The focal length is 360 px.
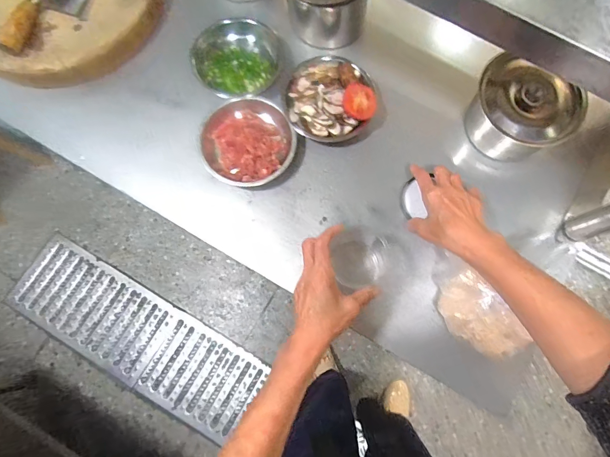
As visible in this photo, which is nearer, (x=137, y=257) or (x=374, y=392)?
(x=374, y=392)

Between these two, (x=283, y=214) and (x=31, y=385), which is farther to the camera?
(x=31, y=385)

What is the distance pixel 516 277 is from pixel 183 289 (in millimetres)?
1205

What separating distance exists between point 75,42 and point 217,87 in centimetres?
23.5

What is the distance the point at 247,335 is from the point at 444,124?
39.89 inches

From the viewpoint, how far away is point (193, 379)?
1.30 m

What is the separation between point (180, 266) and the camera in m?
1.38

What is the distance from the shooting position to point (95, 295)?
138.0cm

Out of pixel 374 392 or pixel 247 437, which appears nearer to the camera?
pixel 247 437

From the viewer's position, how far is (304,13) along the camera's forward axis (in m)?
0.59

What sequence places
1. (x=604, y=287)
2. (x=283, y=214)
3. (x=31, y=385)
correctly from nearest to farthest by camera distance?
1. (x=283, y=214)
2. (x=604, y=287)
3. (x=31, y=385)

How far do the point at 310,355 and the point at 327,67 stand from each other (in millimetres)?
452

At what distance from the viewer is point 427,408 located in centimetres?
120.3

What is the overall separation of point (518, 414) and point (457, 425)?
0.21m

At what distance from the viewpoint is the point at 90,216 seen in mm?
1432

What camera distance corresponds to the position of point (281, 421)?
0.37 metres

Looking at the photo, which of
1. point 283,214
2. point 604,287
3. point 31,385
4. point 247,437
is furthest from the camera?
point 31,385

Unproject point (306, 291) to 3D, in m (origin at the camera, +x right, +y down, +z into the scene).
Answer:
(0.004, 0.076, 0.442)

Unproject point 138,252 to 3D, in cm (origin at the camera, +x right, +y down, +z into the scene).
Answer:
(-60.0, 8.7, 139.6)

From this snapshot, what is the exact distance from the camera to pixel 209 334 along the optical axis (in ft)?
4.37

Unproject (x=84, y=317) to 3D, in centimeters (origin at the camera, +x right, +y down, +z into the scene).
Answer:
(-77.4, 31.6, 137.6)

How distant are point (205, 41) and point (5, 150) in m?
1.18

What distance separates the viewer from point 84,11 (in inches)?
24.78
